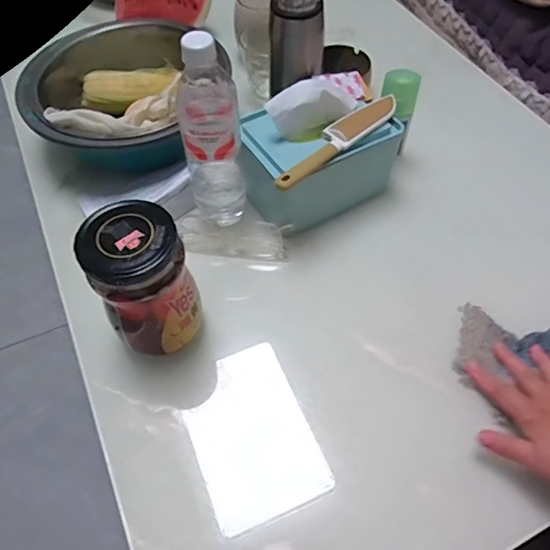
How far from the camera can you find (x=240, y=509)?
435mm

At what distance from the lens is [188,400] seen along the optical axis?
490mm

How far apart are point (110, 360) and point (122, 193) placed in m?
0.226

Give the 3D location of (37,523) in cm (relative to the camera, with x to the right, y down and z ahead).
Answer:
(-41.0, 42.9, 83.5)

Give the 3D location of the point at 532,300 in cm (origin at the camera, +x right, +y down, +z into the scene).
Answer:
(30.0, 3.0, 56.4)

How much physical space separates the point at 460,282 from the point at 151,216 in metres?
0.387

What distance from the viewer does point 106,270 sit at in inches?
15.11

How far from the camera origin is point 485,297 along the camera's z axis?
0.580 meters

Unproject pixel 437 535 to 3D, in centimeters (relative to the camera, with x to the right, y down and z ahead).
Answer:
(13.6, 21.8, 40.6)

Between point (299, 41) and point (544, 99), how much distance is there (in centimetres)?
76.1

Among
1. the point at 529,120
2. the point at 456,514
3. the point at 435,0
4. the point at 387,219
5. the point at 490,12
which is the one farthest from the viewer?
the point at 435,0

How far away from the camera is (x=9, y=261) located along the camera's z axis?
1104 mm

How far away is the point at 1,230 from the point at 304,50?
90.4 centimetres

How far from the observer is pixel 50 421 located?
0.919 meters

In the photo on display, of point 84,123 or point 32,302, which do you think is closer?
point 84,123

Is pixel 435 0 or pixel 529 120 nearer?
pixel 529 120

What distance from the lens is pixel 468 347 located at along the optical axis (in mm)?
503

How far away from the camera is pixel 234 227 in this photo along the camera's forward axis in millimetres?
595

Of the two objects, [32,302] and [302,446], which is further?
[32,302]

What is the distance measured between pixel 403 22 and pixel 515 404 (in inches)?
26.45

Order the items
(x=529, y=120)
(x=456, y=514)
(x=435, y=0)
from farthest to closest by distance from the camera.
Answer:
(x=435, y=0), (x=529, y=120), (x=456, y=514)

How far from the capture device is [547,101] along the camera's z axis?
1.067m

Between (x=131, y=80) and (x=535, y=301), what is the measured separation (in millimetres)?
597
